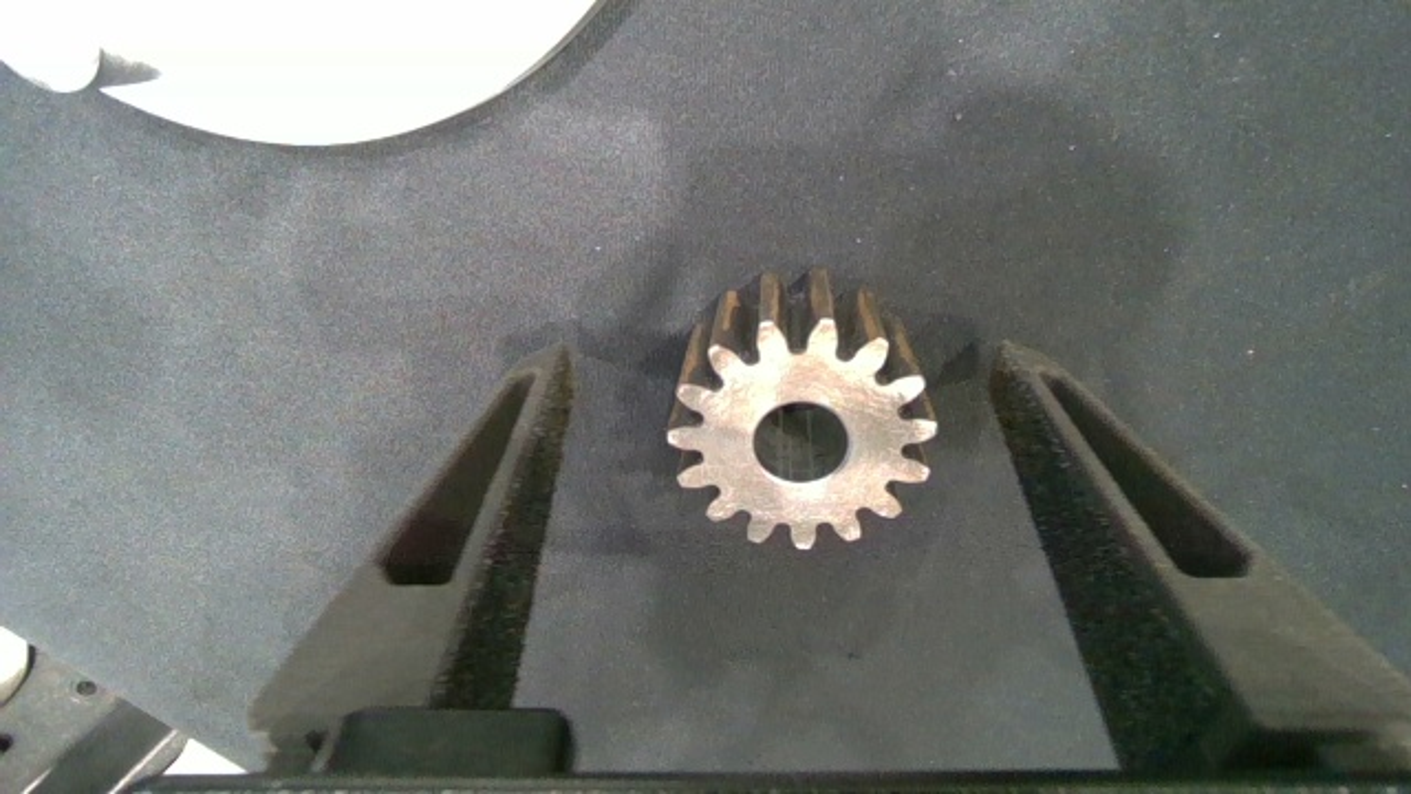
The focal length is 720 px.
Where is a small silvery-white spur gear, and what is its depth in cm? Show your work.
Position in the image: (752, 433)
Edge pixels: (680, 447), (921, 373)
Span in the image = √((921 − 680)² + (447 − 373)²) = 252 px
True span ≈ 3.8 cm
Distance = focal length × true span / span in the image = 720 × 3.8 / 252 = 10.9 cm
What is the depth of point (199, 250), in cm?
13.3
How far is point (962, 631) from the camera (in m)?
0.162
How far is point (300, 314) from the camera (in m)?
0.137
